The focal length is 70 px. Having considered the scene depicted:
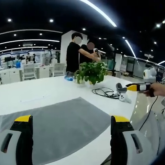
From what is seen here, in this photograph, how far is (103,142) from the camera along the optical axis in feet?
0.73

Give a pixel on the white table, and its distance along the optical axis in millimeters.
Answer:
[36, 94], 539 millimeters

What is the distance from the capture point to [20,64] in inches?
88.73

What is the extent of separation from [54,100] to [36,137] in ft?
1.08

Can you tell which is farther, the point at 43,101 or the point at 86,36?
the point at 86,36

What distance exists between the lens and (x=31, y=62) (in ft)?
8.45

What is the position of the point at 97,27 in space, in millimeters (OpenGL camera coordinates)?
(793, 2696, -2752)

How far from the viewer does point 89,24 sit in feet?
8.61

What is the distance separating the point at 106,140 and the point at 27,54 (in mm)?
6617

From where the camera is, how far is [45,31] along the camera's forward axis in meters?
3.11

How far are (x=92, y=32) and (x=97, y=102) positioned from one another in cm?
402.6

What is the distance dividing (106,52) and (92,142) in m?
1.99

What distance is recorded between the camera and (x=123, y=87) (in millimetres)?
1014

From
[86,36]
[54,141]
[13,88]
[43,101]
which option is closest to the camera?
[54,141]

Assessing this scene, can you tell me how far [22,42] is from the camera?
3.52m

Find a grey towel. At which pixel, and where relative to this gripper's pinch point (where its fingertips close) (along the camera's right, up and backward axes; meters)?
(53, 125), offset (-0.122, -0.159, -0.167)

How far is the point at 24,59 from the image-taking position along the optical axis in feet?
8.03

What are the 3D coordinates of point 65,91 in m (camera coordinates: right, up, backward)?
(-0.159, -0.087, -0.681)

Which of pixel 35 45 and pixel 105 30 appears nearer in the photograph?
pixel 105 30
